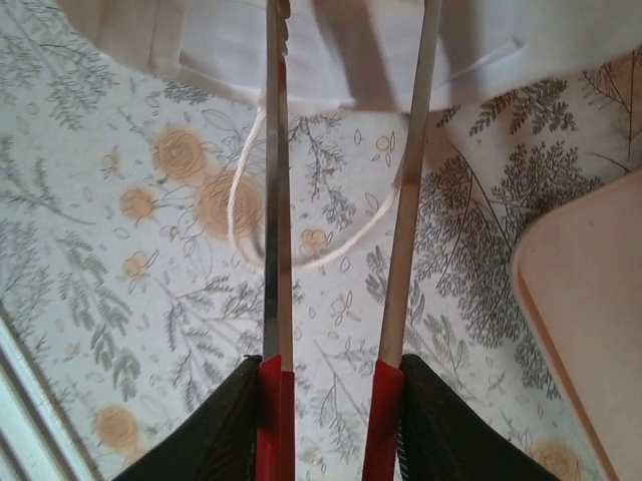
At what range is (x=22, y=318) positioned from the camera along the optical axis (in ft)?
0.794

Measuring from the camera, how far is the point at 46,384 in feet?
0.806

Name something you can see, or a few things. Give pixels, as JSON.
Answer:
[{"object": "cord handle", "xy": [232, 211]}]

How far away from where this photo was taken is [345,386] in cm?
22.8

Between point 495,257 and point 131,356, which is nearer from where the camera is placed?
point 495,257

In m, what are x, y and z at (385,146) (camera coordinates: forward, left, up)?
(0.213, -0.034, 0.053)

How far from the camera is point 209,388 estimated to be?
236 mm

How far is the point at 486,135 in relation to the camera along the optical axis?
207mm

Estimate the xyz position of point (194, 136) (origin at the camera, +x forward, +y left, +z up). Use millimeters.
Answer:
(221, 73, 61)

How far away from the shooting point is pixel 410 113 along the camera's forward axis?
0.658 ft

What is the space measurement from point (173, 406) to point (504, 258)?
0.214 m

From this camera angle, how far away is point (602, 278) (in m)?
0.207

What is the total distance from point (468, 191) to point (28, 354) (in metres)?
0.284

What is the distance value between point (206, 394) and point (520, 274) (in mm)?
194

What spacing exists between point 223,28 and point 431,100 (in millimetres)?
114

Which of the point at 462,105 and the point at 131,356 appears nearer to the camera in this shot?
the point at 462,105

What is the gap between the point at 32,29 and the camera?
222 millimetres
